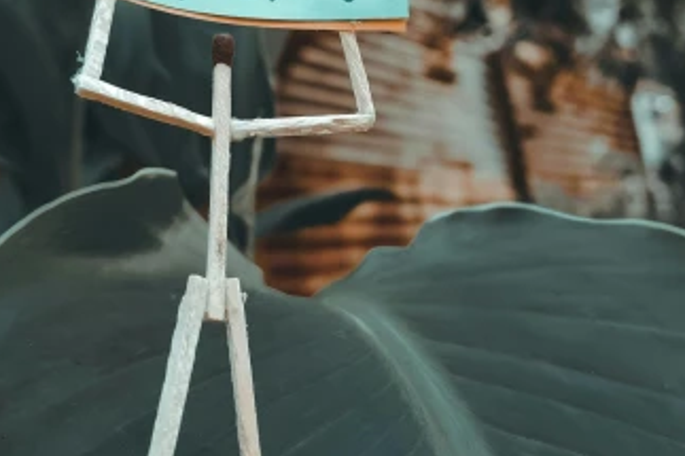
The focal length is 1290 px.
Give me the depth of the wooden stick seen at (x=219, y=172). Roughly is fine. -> 8 inches.
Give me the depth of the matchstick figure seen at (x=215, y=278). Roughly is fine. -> 7 inches.
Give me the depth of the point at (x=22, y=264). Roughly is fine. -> 8 inches.
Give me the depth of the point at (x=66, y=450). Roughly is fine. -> 7 inches.
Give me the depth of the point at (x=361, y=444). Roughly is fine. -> 8 inches.
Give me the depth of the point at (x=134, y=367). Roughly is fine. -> 8 inches.
